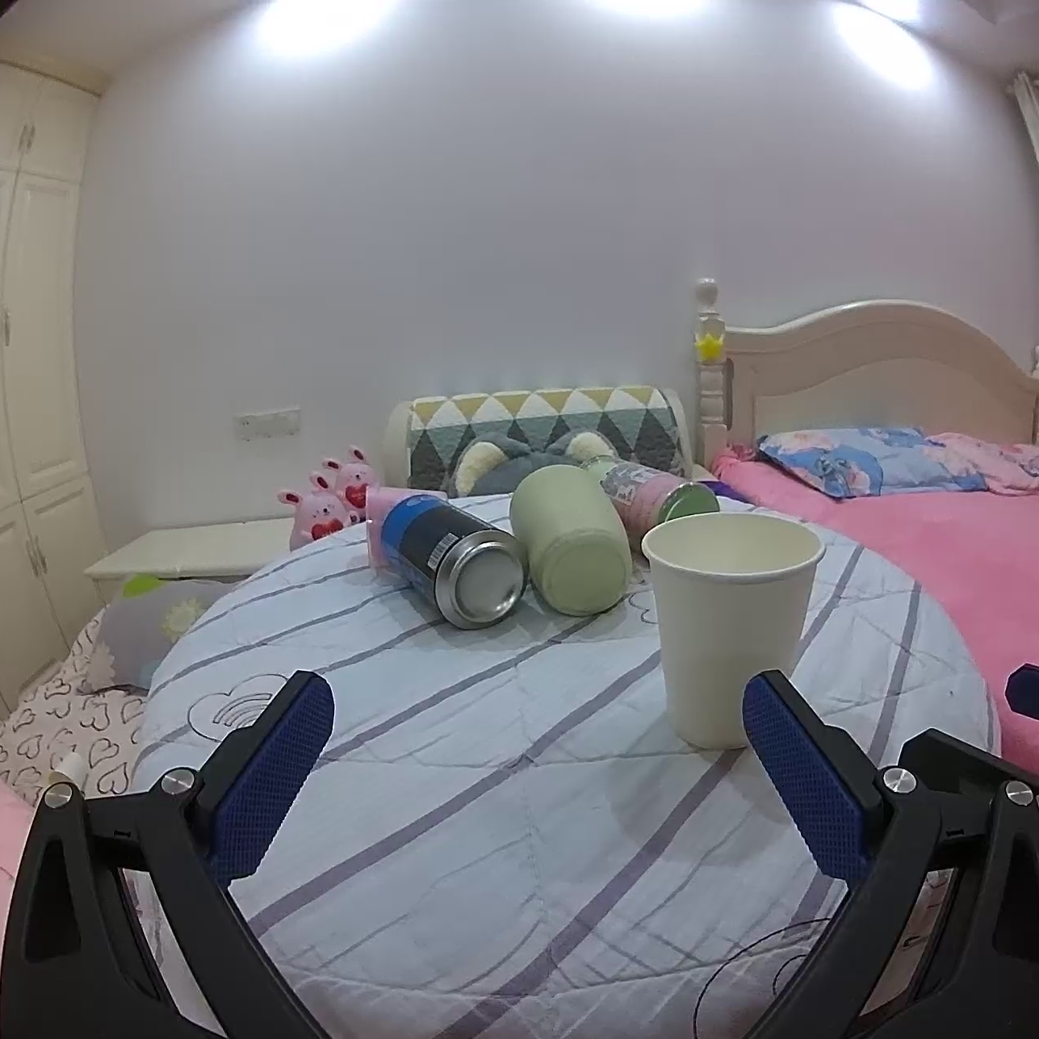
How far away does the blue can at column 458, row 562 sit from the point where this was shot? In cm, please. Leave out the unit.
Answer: 28.2
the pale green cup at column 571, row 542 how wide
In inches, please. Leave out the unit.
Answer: 2.5
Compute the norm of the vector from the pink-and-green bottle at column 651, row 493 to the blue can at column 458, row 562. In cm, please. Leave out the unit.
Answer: 15.4
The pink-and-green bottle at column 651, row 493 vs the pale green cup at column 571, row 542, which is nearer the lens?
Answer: pale green cup
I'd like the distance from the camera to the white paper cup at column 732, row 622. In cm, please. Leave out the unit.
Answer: 16.1
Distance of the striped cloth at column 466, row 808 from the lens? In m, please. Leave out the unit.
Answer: 0.164
